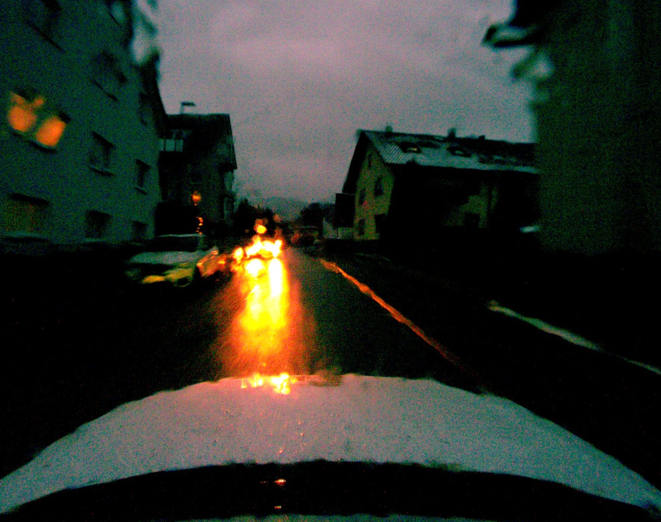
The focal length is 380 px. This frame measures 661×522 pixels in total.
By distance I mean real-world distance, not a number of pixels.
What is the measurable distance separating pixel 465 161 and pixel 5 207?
2844 centimetres

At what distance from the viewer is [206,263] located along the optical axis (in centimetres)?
1095

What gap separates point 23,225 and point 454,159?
90.4ft

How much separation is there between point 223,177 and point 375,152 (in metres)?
16.8

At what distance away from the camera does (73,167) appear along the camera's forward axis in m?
10.9

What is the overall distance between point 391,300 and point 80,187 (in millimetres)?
10128

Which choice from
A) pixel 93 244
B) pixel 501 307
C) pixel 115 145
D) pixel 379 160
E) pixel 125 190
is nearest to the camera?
pixel 501 307

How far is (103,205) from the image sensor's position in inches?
503

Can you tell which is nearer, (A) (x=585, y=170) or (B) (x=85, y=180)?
(A) (x=585, y=170)

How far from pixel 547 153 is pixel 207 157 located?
31.8 meters

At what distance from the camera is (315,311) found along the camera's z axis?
7.77 meters

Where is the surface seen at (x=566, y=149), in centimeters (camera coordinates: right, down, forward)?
(471, -222, 773)

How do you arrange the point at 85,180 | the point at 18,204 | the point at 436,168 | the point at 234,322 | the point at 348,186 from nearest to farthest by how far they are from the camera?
the point at 234,322
the point at 18,204
the point at 85,180
the point at 436,168
the point at 348,186

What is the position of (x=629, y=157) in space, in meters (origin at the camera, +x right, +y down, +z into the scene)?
(4.57, -1.58, 5.97)

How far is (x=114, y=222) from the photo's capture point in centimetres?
1368

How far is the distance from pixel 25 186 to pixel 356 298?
8743 millimetres

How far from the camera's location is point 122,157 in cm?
1390

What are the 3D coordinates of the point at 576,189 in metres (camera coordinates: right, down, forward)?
(4.71, -1.38, 7.48)

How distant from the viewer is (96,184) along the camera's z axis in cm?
1223

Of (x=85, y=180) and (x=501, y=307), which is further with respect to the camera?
(x=85, y=180)

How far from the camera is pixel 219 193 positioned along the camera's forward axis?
37.6m

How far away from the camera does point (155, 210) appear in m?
17.5

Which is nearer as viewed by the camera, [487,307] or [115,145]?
[487,307]
